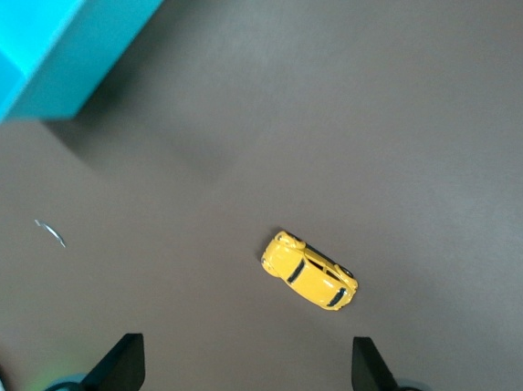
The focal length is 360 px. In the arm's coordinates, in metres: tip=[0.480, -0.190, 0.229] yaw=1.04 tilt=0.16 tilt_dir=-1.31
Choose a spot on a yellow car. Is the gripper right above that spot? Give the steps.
Yellow car: pixel (314, 275)
Spot straight below the gripper: (283, 241)
Error right in the image ≈ 0.033 m
Error up in the image ≈ -0.032 m
Image right, in the arm's axes = (cos(yaw), sin(yaw)) = (cos(1.04), sin(1.04)) = (0.506, 0.862)
Image up, in the arm's axes = (-sin(yaw), cos(yaw)) = (-0.862, 0.506)
Move = error right * image right + error up * image up = 0.033 * (0.506, 0.862) + (-0.032) * (-0.862, 0.506) = (0.044, 0.012) m
Target = tip + move = (0.480, -0.190) + (0.044, 0.012) = (0.524, -0.178) m
Distance to move = sqrt(0.044^2 + 0.012^2) = 0.046 m
Lined up (within 0.02 m)? 0.046 >= 0.02, so no
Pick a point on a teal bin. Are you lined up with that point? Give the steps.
Teal bin: pixel (46, 52)
Spot straight below the gripper: (283, 241)
Error right in the image ≈ -0.176 m
Error up in the image ≈ 0.174 m
Image right, in the arm's axes = (cos(yaw), sin(yaw)) = (cos(1.04), sin(1.04)) = (0.506, 0.862)
Image up, in the arm's axes = (-sin(yaw), cos(yaw)) = (-0.862, 0.506)
Move = error right * image right + error up * image up = -0.176 * (0.506, 0.862) + 0.174 * (-0.862, 0.506) = (-0.239, -0.064) m
Target = tip + move = (0.480, -0.190) + (-0.239, -0.064) = (0.241, -0.254) m
Distance to move = sqrt((-0.239)^2 + (-0.064)^2) = 0.247 m
Lined up (within 0.02 m)? 0.247 >= 0.02, so no
